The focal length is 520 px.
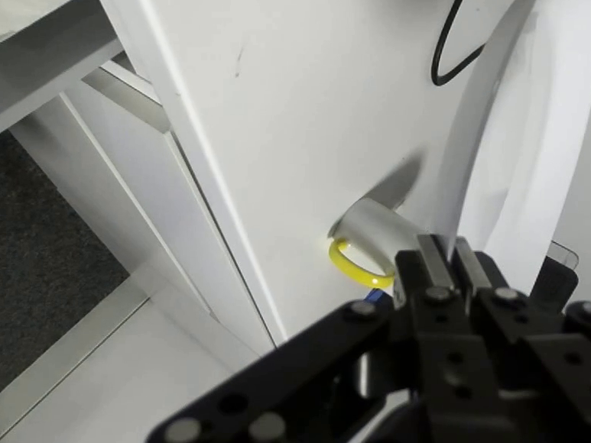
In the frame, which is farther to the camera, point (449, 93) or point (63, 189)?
point (63, 189)

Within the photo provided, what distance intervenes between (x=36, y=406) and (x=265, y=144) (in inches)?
60.26

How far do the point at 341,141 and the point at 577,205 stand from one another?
2.212ft

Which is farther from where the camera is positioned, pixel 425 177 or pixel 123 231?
pixel 123 231

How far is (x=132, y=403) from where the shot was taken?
5.210 feet

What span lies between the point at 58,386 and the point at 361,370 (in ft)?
5.689

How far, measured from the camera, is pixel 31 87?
1.253 ft

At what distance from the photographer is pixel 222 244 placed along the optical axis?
1.694ft

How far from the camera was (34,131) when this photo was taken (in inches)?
33.19

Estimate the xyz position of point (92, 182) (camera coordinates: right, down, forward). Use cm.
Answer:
(-30.1, -5.8, 80.6)

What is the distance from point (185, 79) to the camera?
0.302 metres

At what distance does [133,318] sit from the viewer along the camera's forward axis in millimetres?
1709

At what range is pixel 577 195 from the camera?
36.42 inches

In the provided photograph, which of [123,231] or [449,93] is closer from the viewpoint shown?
[449,93]

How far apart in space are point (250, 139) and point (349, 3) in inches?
4.92

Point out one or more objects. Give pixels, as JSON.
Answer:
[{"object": "plate", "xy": [537, 108]}]

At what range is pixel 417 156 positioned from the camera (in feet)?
2.155

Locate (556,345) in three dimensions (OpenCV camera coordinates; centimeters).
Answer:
(5.0, 2.4, 9.7)
